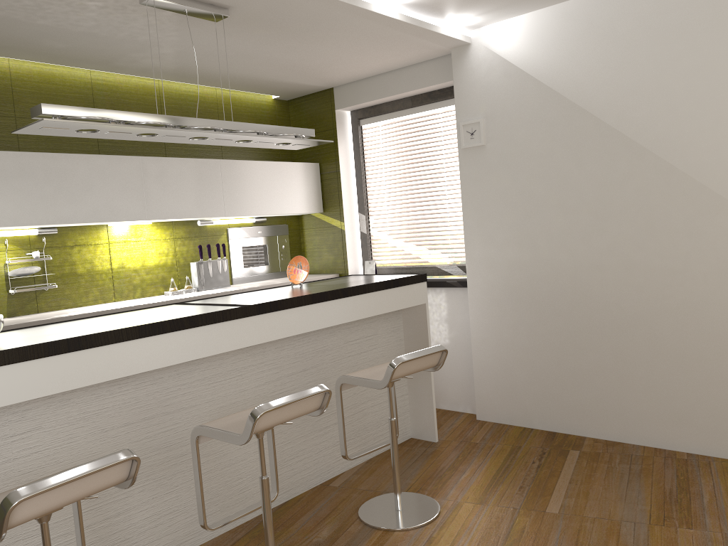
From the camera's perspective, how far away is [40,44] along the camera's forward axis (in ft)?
12.0

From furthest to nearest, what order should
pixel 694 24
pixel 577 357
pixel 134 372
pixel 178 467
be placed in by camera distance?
pixel 577 357 → pixel 694 24 → pixel 178 467 → pixel 134 372

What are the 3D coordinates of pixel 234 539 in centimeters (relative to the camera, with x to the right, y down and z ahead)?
(-63, 130, 308)

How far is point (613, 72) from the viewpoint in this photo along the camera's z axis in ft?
12.3

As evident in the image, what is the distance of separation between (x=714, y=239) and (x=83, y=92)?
13.3 feet

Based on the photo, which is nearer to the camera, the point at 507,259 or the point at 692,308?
the point at 692,308

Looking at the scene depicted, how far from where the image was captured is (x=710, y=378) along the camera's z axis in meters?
3.58

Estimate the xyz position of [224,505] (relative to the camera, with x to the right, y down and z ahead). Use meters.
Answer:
(-0.70, 1.16, 3.16)

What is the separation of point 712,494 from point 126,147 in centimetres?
421

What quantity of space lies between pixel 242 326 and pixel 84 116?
3.76 feet

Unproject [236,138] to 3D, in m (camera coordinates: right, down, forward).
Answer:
(-0.67, -0.71, 3.32)

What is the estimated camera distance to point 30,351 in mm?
2273

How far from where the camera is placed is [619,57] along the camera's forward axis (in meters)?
3.71

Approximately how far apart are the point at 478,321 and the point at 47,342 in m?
2.97

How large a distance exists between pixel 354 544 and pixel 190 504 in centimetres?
80

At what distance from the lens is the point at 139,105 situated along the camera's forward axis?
4.59 meters

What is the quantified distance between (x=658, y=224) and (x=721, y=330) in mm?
684

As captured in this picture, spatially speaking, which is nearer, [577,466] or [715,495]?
[715,495]

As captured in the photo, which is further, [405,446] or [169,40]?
[405,446]

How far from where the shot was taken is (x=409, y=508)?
3.23 metres

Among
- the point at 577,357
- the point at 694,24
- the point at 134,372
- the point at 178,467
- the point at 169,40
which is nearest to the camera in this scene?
the point at 134,372

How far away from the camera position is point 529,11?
13.2ft

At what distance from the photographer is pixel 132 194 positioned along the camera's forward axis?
4.18 metres
